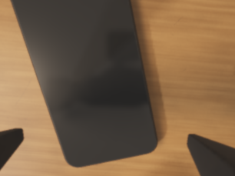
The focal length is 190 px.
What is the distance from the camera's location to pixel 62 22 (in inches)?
5.10

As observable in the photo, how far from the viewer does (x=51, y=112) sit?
0.466ft

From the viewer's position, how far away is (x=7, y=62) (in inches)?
5.67

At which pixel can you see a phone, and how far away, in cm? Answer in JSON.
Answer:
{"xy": [84, 51], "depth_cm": 13.3}

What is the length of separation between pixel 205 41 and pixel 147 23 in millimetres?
43

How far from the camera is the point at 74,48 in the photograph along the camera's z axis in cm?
13.3

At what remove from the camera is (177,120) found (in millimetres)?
149

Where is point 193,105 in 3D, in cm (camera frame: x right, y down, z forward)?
(5.9, 1.3, 14.6)

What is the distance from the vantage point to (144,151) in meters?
0.15

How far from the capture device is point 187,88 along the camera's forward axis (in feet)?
0.47

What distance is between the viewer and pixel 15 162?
0.526 ft

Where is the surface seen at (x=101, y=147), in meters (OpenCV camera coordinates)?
(-0.013, 0.046, 0.146)
